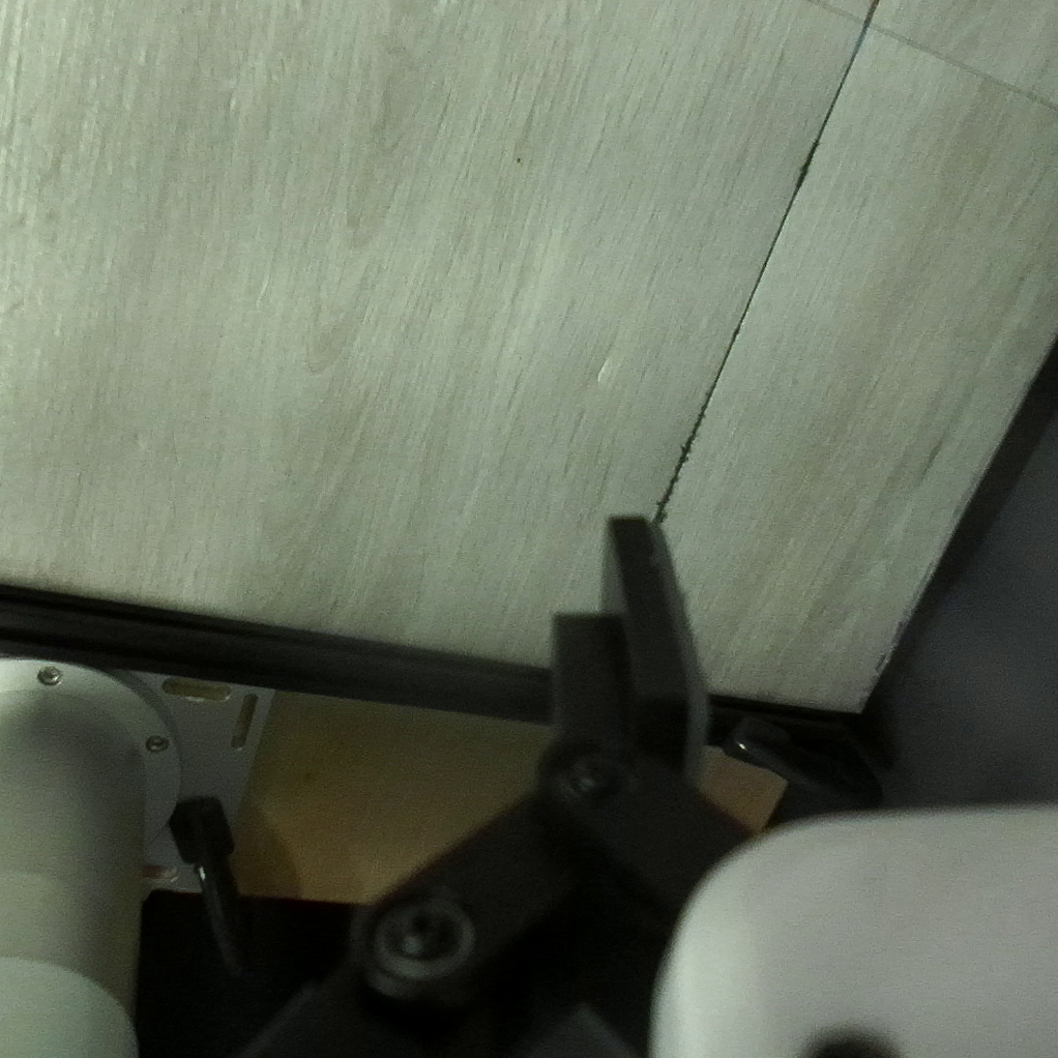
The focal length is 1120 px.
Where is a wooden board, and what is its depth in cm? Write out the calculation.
Location: (967, 187)
Endpoints: (743, 693), (1009, 89)
Apparent span = √((1009 - 743)² + (693 - 89)²) = 660 px
True span ≈ 29.4 cm
Depth = focal length × true span / apparent span = 1120 × 29.4 / 660 = 49.9 cm
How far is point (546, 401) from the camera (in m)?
0.461
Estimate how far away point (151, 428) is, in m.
0.425
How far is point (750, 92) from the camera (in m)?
0.423
